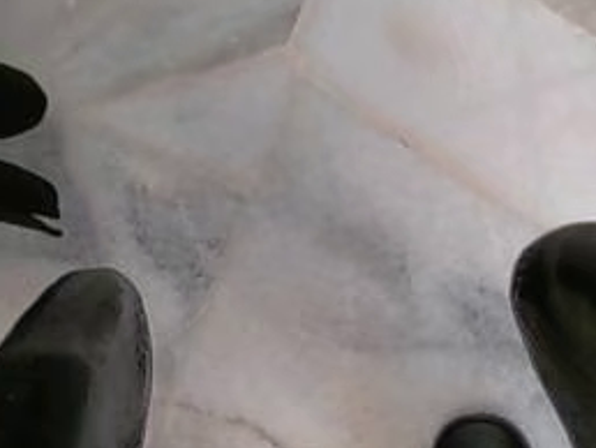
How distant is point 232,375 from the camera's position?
2.161 feet

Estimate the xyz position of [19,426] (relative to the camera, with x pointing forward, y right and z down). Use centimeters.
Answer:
(6.4, -2.0, 1.4)

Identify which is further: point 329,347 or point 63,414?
point 329,347

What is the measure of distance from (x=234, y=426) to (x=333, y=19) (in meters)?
0.294

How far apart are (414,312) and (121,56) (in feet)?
0.933

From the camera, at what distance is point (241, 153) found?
665 millimetres

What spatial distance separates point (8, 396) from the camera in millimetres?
67

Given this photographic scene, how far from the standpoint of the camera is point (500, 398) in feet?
2.039

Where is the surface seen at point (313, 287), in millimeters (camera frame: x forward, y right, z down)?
(650, 10, 45)

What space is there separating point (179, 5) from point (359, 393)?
0.307 meters

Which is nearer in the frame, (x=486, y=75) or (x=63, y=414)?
(x=63, y=414)

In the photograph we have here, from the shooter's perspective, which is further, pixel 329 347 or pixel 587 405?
pixel 329 347

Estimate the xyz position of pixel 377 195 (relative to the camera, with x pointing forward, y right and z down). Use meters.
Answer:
(0.644, 0.054, -0.019)

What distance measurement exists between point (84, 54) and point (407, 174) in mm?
258

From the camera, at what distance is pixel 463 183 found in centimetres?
63.4

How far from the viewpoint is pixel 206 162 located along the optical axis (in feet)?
2.198

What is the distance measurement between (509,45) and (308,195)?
0.547 ft

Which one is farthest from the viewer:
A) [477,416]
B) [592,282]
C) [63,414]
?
[477,416]

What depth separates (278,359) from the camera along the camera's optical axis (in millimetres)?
653

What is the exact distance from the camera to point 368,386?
2.097 ft

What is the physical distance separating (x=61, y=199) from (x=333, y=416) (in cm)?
25.7

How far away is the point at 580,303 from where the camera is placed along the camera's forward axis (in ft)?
0.295

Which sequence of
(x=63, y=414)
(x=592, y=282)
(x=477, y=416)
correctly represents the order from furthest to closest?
(x=477, y=416), (x=592, y=282), (x=63, y=414)
